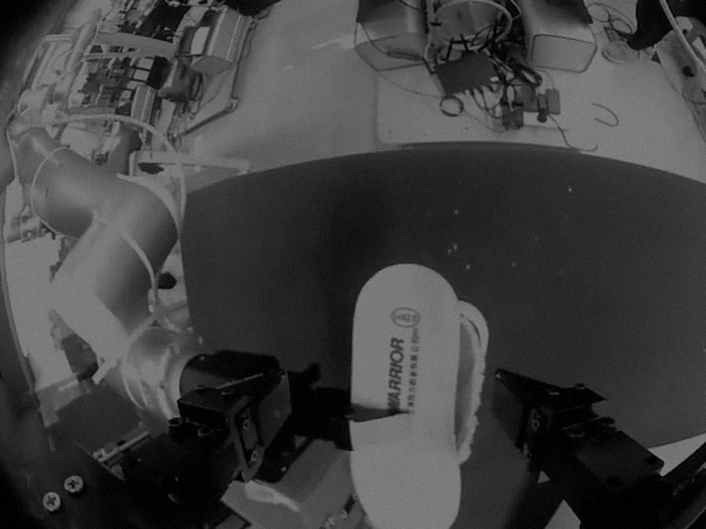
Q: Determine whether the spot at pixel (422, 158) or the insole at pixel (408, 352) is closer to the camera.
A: Between the insole at pixel (408, 352) and the spot at pixel (422, 158), the nearer to the camera turns out to be the insole at pixel (408, 352).
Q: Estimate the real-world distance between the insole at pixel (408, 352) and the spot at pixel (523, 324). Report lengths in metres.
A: The vector from the insole at pixel (408, 352) to the spot at pixel (523, 324) has a length of 0.170 m.
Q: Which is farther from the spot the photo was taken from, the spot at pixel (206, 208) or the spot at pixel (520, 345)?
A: Of the spot at pixel (206, 208) and the spot at pixel (520, 345), the camera is farther from the spot at pixel (206, 208).
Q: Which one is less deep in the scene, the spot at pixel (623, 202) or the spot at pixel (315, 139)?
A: Measured from the camera, the closer of the spot at pixel (623, 202) and the spot at pixel (315, 139) is the spot at pixel (623, 202).
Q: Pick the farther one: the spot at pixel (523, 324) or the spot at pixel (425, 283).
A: Out of the spot at pixel (523, 324) and the spot at pixel (425, 283), the one further from the camera is the spot at pixel (523, 324).
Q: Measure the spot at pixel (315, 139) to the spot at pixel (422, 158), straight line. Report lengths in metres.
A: The spot at pixel (422, 158) lies at a distance from the spot at pixel (315, 139) of about 1.043 m.
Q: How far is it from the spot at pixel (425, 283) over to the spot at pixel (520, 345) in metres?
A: Going straight from the spot at pixel (425, 283) to the spot at pixel (520, 345) covers 0.184 m.
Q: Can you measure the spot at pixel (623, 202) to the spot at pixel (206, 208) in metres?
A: From the spot at pixel (623, 202) to the spot at pixel (206, 208) it is 0.621 m.
